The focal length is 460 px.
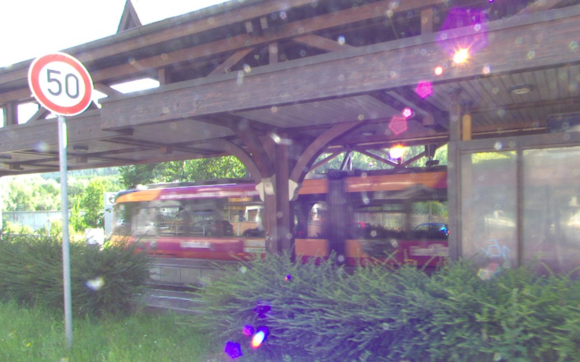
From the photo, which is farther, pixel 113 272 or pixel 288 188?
pixel 288 188

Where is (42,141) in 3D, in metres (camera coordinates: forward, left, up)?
(8.03, 4.07, 0.61)

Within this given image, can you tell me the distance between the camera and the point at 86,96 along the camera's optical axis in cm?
498

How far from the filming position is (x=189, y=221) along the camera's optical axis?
19701 millimetres

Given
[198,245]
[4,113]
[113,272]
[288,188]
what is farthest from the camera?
[198,245]

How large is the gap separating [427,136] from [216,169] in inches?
1138

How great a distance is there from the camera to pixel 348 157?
842 inches

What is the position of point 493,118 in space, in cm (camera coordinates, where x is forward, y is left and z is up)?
(632, -286, 85)

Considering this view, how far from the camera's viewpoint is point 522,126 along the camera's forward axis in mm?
6765

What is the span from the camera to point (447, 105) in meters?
5.54

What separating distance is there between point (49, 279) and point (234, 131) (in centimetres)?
323

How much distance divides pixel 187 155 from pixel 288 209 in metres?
3.90

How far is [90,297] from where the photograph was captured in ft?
20.0

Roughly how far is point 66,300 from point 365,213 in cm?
1054

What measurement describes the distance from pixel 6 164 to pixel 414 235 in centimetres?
1101

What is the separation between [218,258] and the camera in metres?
18.7

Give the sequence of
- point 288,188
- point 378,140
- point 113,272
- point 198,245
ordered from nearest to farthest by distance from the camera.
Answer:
1. point 113,272
2. point 288,188
3. point 378,140
4. point 198,245

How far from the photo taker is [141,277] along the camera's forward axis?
21.5ft

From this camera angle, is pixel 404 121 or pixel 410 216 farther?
pixel 410 216

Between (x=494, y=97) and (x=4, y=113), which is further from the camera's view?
(x=4, y=113)

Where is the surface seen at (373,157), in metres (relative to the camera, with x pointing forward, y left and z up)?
(20.95, -3.86, 1.04)

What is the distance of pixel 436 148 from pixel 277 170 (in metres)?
12.5

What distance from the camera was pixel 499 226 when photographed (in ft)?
14.3
